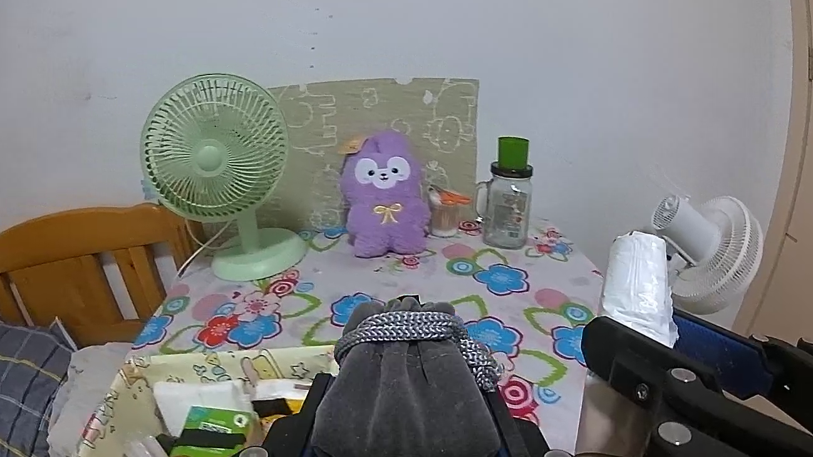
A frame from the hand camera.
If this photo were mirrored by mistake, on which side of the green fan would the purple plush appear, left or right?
Left.
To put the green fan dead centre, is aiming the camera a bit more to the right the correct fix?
No.
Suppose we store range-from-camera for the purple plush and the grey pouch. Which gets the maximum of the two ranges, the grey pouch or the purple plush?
The purple plush.
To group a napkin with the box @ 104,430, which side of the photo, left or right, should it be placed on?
Left.
